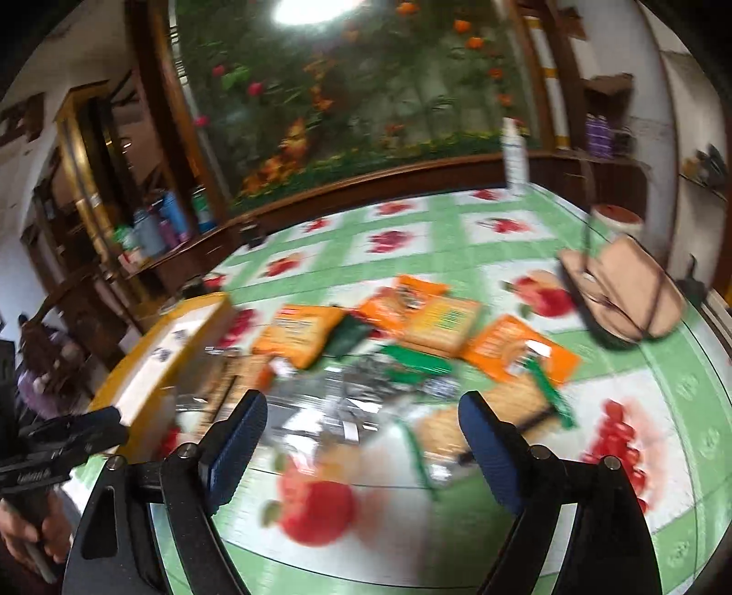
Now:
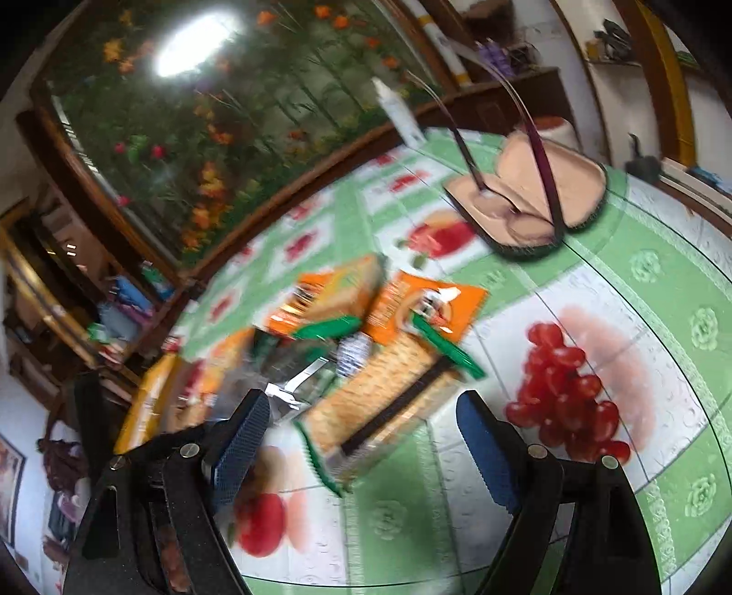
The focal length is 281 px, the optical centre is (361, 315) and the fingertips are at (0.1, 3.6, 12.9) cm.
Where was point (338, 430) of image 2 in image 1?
[454, 441]
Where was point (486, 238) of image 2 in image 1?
[586, 315]
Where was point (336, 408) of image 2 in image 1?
[454, 421]
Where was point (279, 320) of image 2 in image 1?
[376, 311]
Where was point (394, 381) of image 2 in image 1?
[513, 412]
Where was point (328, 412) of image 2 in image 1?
[445, 422]
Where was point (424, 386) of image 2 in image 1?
[535, 423]
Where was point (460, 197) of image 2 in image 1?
[571, 271]
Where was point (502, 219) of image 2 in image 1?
[599, 305]
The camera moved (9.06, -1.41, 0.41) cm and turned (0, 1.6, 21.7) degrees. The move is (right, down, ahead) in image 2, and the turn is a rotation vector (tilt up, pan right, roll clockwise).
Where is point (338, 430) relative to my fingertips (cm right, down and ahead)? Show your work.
Same point in image 1: (454, 441)
Lens distortion: too large to triangulate
Estimated depth ≈ 15.0 cm
Right of the camera ≈ -1.3 cm
Down from the camera ≈ 6.5 cm
From the fingertips = (right, down, depth) − fingertips = (-1.3, 6.5, 15.0) − (0.1, 3.6, 12.9) = (-1.4, 2.9, 2.1) cm
If I closed now, would that point be between the fingertips? no
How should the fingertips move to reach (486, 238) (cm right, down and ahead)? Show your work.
Same point in image 1: (586, 315)
Lens distortion: too large to triangulate
Estimated depth ≈ 18.3 cm
Right of the camera ≈ 9.0 cm
Down from the camera ≈ -5.6 cm
From the fingertips = (right, down, depth) − fingertips = (9.0, -5.6, 18.3) − (0.1, 3.6, 12.9) = (8.9, -9.2, 5.4) cm
If I closed now, would that point be between the fingertips? no
